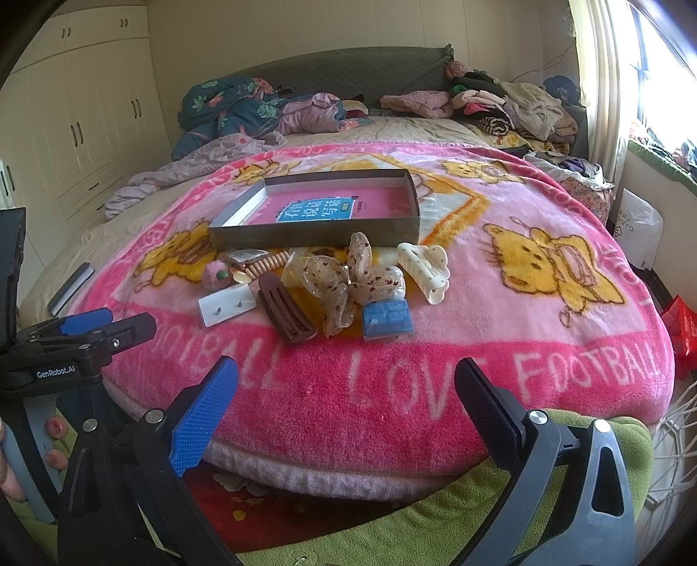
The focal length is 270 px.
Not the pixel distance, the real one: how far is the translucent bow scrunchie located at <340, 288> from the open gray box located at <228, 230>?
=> ~8.1 inches.
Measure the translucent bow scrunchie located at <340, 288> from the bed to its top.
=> ~1.7 inches.
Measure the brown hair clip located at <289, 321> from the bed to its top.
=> ~0.7 inches.
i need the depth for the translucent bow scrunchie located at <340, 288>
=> ~9.8 inches.
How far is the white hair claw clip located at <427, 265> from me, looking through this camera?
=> ~10.6 inches.
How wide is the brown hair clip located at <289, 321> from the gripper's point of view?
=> ~1.3 inches.
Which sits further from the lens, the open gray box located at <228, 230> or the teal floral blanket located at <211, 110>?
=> The teal floral blanket.
